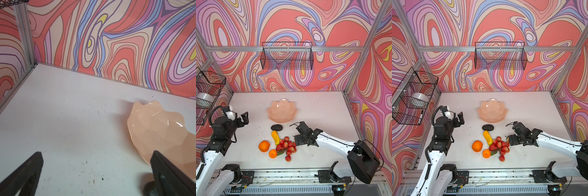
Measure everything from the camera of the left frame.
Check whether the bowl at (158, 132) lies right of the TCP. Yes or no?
yes
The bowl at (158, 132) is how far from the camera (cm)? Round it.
about 41 cm
